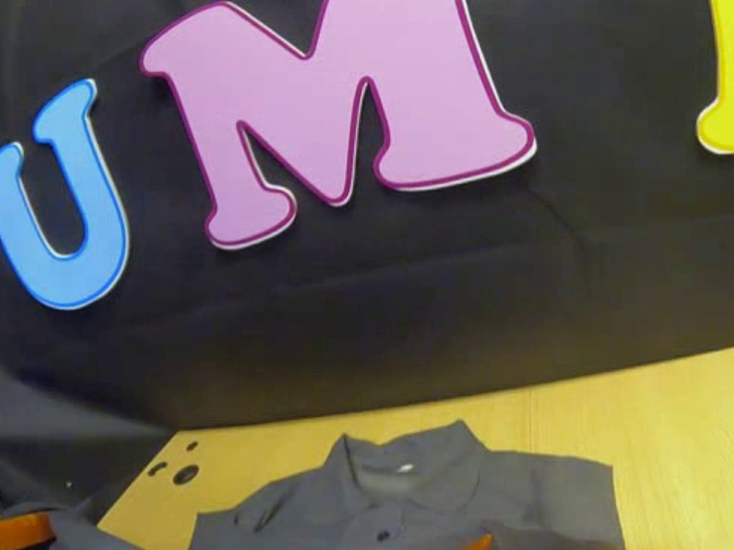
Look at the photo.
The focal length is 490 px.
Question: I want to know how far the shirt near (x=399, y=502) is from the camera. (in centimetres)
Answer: 46.5 centimetres

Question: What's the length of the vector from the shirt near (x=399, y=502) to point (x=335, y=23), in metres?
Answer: 0.548 metres

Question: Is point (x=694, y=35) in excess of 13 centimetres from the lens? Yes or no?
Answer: yes

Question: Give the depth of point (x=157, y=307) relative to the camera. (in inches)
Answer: 24.2 inches

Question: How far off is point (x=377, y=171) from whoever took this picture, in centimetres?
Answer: 45.0 centimetres

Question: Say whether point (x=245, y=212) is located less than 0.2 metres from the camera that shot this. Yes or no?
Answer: no

